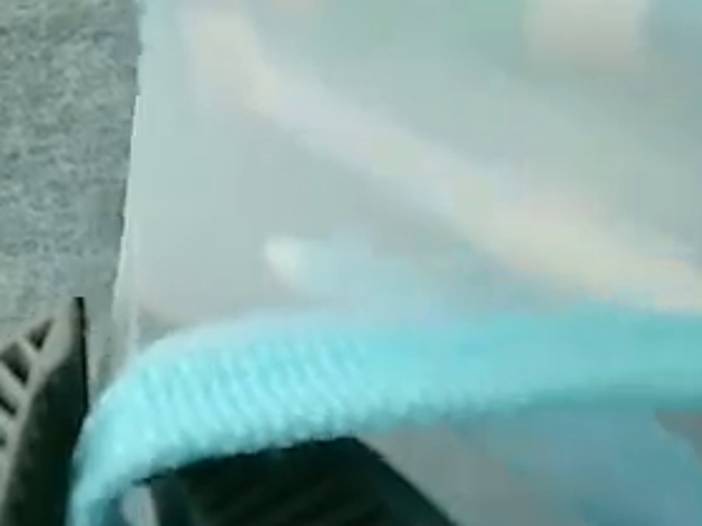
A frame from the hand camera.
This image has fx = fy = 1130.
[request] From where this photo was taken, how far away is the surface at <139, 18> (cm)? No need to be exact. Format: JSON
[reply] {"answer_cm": 28}
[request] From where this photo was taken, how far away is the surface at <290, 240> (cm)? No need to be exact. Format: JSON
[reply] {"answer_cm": 22}
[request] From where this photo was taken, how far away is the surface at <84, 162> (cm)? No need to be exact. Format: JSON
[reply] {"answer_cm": 25}
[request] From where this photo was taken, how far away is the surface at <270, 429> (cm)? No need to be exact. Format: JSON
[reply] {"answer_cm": 10}
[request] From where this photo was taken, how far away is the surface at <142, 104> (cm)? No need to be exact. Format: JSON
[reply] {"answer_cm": 25}
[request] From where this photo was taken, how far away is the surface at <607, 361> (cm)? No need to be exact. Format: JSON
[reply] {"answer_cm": 11}
